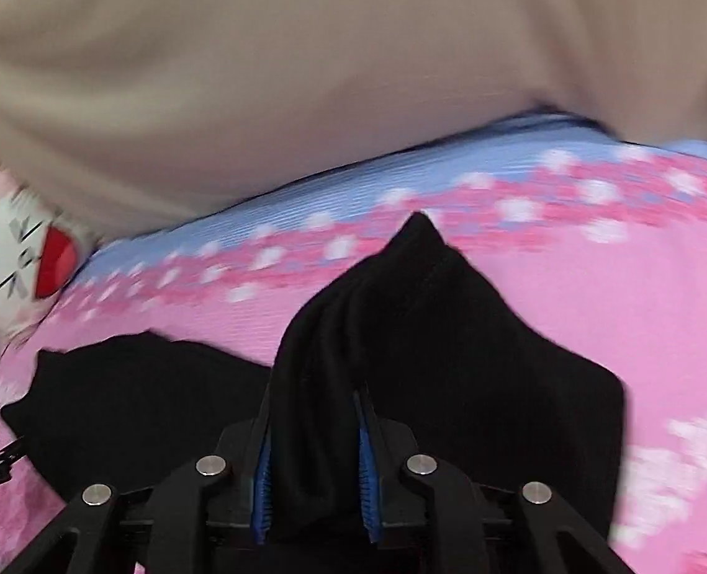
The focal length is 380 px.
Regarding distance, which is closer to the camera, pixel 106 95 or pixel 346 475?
pixel 346 475

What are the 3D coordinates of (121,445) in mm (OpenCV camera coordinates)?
(-217, 152, 291)

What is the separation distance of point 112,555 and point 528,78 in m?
0.434

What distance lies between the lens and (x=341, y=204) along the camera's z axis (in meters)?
0.451

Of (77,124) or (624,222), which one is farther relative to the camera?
(77,124)

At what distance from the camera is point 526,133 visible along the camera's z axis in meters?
0.381

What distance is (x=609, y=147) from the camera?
1.041 feet

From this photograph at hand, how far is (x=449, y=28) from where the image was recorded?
0.278 m

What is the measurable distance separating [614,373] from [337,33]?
346 millimetres

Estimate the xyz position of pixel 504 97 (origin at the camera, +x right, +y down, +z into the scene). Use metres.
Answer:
(0.163, -0.199, 0.344)

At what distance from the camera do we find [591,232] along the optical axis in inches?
10.68

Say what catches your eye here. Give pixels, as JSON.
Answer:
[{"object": "pants", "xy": [382, 338]}]

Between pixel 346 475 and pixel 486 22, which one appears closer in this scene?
pixel 346 475

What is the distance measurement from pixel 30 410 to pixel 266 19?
1.984 ft

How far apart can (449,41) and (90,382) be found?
0.535 meters

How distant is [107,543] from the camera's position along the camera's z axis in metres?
0.047

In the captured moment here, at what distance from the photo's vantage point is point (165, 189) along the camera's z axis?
0.535 metres

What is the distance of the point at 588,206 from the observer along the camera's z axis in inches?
11.40
